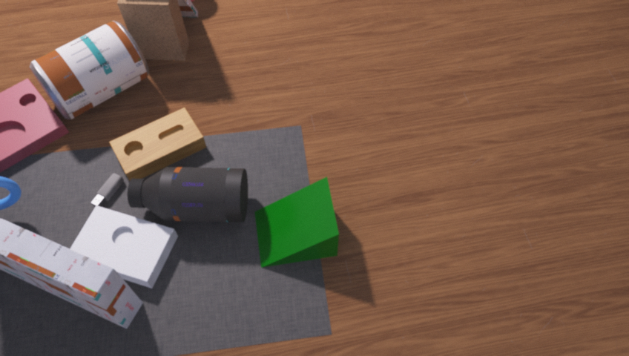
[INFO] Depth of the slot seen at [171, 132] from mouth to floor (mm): 5
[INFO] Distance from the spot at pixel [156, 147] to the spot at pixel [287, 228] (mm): 177
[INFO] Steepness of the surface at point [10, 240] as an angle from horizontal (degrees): 0
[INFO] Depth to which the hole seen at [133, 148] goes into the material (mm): 8
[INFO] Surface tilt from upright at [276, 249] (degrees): 57
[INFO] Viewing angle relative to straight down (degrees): 32
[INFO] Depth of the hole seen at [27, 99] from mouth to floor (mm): 9
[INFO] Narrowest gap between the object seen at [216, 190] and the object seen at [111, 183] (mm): 30
